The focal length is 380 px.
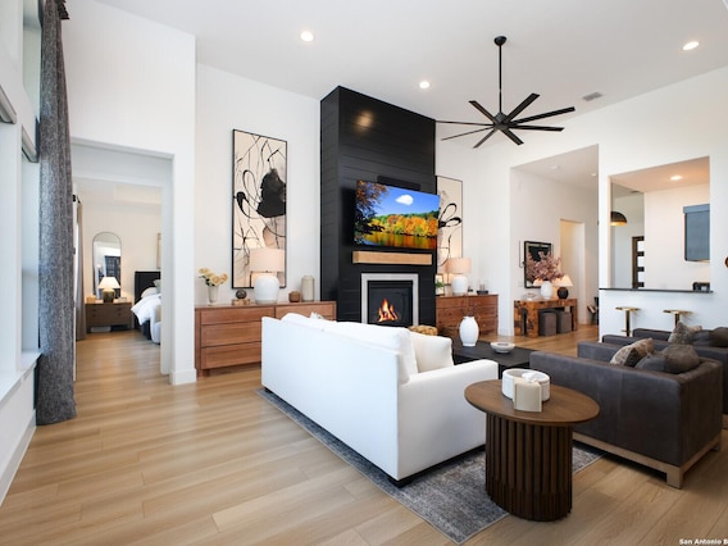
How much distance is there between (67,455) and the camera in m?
2.51

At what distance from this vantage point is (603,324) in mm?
5670

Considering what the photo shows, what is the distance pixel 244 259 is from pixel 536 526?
14.1ft

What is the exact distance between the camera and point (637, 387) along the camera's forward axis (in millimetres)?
2104

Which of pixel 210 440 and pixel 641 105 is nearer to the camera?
pixel 210 440

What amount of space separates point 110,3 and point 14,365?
11.3 ft

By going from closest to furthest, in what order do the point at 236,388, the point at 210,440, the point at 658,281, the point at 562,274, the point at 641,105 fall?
the point at 210,440 < the point at 236,388 < the point at 641,105 < the point at 658,281 < the point at 562,274

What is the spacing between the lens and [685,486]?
6.55 ft

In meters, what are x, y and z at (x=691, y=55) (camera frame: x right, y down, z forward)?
(3.87, -2.56, 4.35)

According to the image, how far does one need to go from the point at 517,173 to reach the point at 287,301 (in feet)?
16.6

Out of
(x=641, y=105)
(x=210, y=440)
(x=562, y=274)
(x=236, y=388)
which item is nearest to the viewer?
(x=210, y=440)

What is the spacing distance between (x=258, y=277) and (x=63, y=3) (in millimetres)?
3007

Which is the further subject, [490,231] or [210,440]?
[490,231]

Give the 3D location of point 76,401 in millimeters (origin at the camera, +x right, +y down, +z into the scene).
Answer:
(-2567, 1152, 3545)

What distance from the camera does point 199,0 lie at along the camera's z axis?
374cm

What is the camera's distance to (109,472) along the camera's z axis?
2298 mm

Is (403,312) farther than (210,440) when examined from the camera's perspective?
Yes

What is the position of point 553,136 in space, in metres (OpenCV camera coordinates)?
(3.27, -2.36, 6.46)

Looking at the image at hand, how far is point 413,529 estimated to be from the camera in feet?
5.60

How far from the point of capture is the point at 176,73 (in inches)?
164

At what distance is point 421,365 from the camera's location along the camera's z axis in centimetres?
245

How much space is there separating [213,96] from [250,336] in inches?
120

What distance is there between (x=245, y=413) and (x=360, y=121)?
4.16 m
